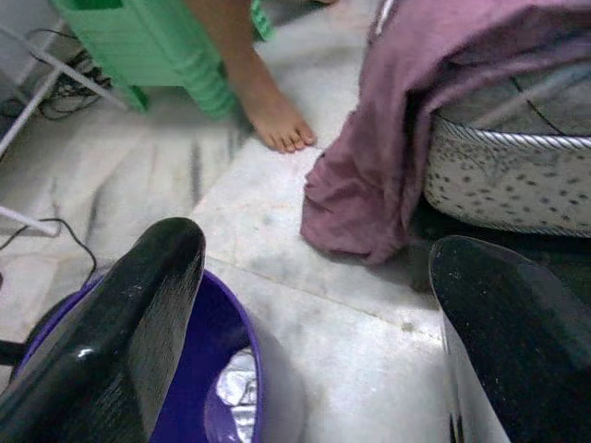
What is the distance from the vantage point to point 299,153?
0.795 m

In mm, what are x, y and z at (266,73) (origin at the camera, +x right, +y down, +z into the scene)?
(-62, -299, 741)

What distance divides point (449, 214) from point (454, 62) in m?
0.189

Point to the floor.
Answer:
[56, 102]

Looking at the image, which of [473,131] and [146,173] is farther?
[146,173]

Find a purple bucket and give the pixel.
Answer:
(242,343)

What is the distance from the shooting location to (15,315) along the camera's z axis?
2.755 feet

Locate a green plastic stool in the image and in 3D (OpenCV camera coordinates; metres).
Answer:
(149,37), at (-0.308, -0.386, 0.767)

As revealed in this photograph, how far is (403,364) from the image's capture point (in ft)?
1.805

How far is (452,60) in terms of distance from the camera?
0.233 m

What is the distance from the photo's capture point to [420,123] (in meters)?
0.282

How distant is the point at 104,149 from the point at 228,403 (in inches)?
30.86

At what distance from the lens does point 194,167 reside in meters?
0.875

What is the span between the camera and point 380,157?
0.346m

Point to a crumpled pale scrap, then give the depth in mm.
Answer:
(235, 389), 577 mm

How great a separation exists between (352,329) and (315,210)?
0.213 meters

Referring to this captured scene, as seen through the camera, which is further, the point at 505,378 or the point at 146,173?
the point at 146,173

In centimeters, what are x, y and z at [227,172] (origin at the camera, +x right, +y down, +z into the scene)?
(-15.7, -11.3, 83.6)

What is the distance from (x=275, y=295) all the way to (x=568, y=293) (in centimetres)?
61.4

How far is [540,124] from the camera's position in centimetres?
24.8

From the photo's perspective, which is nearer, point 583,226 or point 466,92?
point 466,92
